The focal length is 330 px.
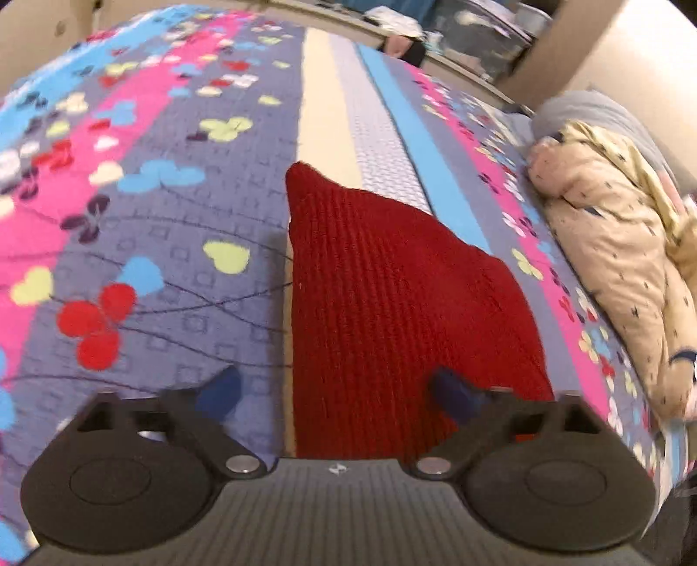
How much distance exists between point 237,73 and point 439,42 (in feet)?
5.751

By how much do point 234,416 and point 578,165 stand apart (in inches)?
31.54

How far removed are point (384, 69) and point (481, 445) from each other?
114.8 cm

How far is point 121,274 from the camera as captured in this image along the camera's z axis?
220 millimetres

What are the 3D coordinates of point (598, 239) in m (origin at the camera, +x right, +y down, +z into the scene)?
(0.561, -0.113, 0.533)

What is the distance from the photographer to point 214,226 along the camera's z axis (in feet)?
0.932

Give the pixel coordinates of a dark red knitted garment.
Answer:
(392, 304)

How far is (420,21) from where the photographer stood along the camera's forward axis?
5.427ft

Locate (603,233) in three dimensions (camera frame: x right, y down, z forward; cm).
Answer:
(57.1, -12.6, 52.3)

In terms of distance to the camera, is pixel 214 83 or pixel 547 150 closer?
pixel 214 83

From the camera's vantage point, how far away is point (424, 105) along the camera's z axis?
0.812 meters

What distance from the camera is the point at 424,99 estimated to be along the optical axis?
86.4 centimetres

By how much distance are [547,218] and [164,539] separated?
90.6 centimetres

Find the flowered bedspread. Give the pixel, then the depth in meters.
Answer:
(152, 217), 0.262 meters

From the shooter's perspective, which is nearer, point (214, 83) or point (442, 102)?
point (214, 83)

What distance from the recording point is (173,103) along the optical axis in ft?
1.234

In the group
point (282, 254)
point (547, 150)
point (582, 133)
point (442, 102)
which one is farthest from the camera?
point (442, 102)

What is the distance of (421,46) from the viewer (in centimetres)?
140.8

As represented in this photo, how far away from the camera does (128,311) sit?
0.680 ft
